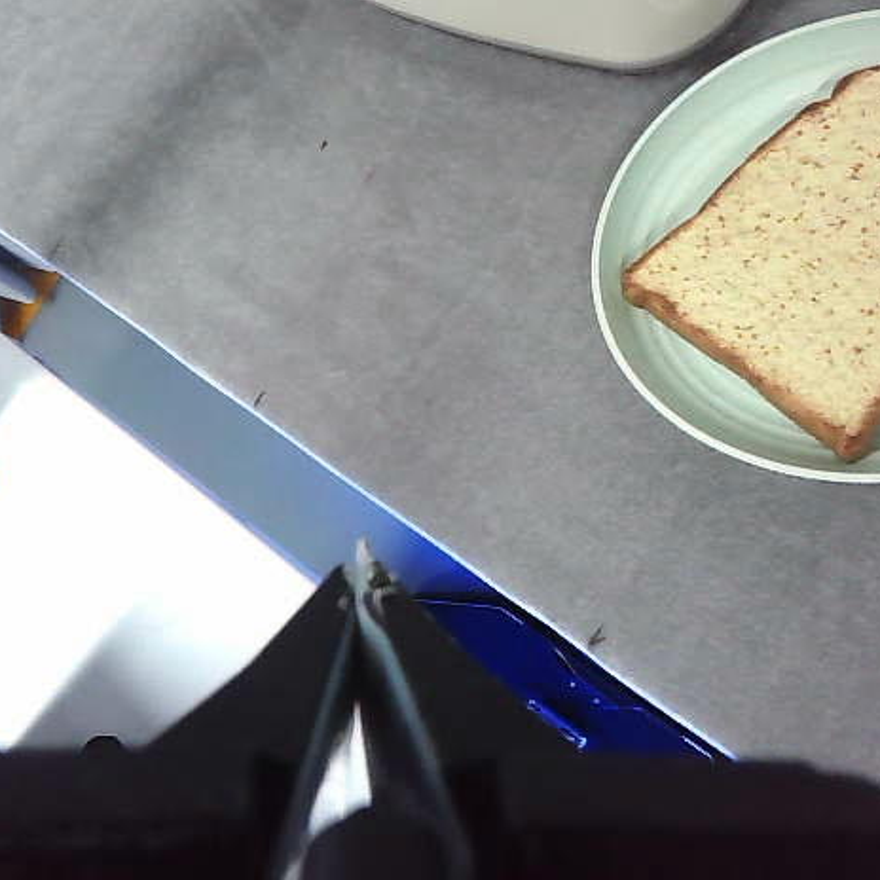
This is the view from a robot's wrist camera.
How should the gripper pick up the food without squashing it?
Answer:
Grip it lightly by its crusts.
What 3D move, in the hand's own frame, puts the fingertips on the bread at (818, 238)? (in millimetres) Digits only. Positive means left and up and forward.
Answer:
(-179, 18, 223)
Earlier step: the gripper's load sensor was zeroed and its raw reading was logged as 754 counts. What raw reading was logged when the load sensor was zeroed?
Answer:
The logged raw reading was 754 counts.
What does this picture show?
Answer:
A dark gripper points over a grey surface, with a slice of bread on a pale green plate at the right and a shiny blue and white object at the lower left.
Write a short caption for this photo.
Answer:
A robot's wrist view of a tabletop with food on a dish to one side.
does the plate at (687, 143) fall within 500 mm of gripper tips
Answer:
Yep.
